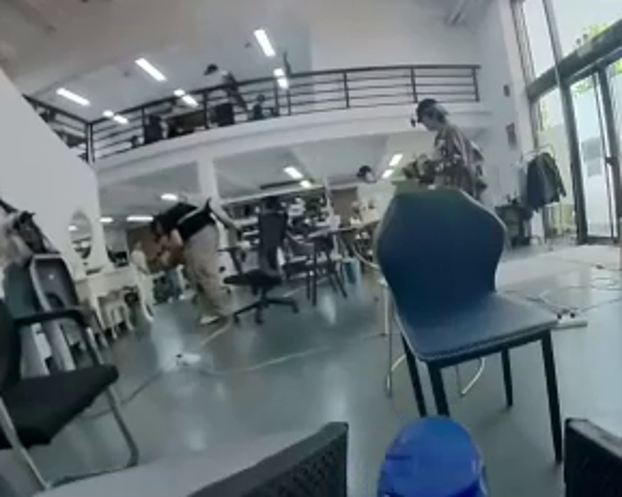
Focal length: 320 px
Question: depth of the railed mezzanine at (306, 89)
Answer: 6.14 m

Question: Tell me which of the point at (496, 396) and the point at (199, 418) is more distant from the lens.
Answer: the point at (199, 418)

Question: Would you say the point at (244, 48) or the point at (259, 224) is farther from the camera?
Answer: the point at (244, 48)

